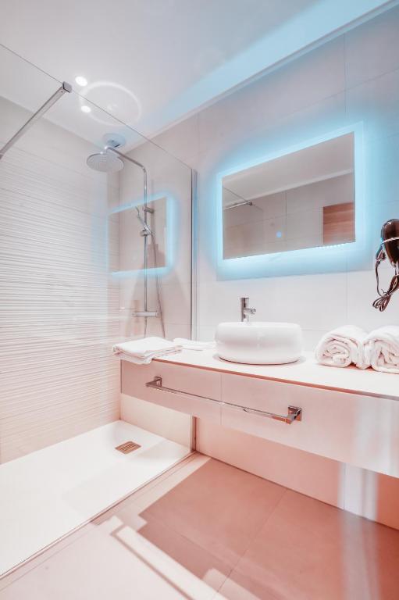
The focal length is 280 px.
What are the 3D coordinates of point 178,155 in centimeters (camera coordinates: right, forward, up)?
(-15, 205, 104)

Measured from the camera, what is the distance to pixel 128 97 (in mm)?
1878

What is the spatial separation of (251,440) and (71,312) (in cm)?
137

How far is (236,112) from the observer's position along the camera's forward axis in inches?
69.1

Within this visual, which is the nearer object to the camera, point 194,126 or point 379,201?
point 379,201

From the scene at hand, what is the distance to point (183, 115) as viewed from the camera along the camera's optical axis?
2.00 metres

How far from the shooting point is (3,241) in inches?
64.2

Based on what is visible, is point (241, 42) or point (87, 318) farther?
point (87, 318)

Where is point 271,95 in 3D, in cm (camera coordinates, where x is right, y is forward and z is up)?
(41, 162, 117)

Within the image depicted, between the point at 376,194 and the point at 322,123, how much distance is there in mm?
478

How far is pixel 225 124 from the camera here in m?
1.81

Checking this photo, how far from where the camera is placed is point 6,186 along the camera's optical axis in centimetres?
161

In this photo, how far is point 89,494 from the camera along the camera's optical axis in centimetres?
145

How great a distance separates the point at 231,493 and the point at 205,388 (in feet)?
2.52

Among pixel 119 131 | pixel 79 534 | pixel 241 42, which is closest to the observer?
pixel 79 534

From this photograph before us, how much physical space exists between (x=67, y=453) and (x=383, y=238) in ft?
6.68

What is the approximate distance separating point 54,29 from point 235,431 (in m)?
2.35

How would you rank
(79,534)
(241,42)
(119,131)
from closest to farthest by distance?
(79,534), (241,42), (119,131)

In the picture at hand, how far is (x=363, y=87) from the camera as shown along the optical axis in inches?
52.3

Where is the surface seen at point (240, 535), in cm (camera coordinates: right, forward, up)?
(17, 122, -101)

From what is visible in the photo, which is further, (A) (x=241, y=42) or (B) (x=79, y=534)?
(A) (x=241, y=42)

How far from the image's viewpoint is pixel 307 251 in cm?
147

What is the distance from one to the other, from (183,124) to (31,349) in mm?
1837
